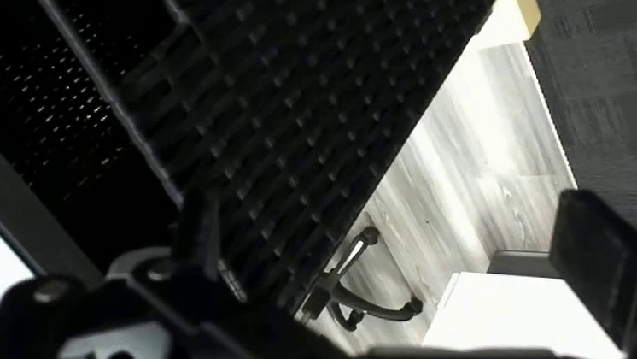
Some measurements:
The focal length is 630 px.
Verify: the point at 402,298 has smaller depth from the camera than the point at 563,258. Return a boolean.
Answer: false
How far is the point at 460,284 from me, looking through this camera?
Answer: about 83.4 inches
What depth would a depth sensor at the camera report for the point at 46,262?
Answer: about 8.8 inches
